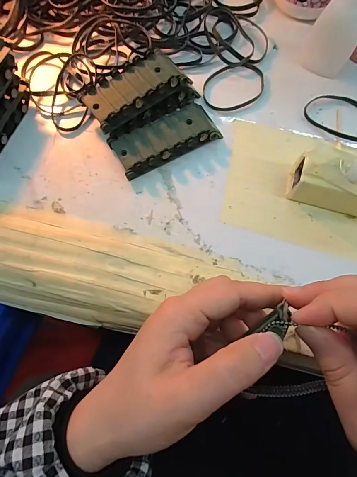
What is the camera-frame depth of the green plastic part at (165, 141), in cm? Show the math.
Edges: (120, 161), (210, 119)
Real size across the line of sight ~ 9.0 cm
Apparent size = sqrt((210 - 120)**2 + (161 - 119)**2) = 99 px
Focal length ~ 320 px
Distance from the camera = focal length * real size / apparent size = 320 * 9.0 / 99 = 29.1 cm
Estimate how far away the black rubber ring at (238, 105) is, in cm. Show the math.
Edges: (202, 88), (264, 88)
Real size across the line of sight ~ 6.1 cm
Apparent size = 264 - 202 = 62 px
Distance from the camera = focal length * real size / apparent size = 320 * 6.1 / 62 = 31.5 cm
